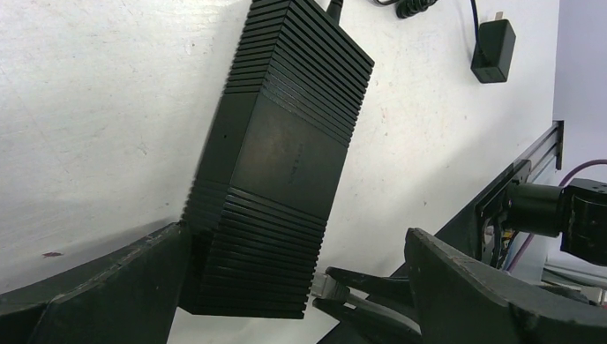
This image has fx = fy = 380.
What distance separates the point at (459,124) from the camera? The depth is 36.2 cm.
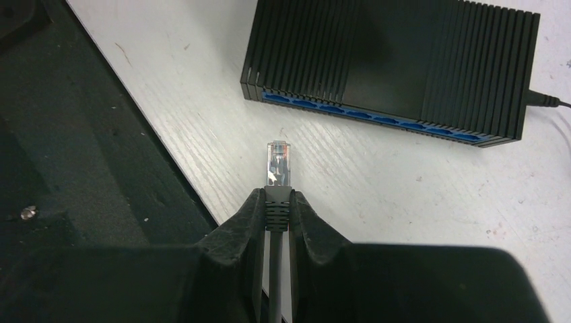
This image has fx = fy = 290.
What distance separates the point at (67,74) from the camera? The depth is 16.6 cm.
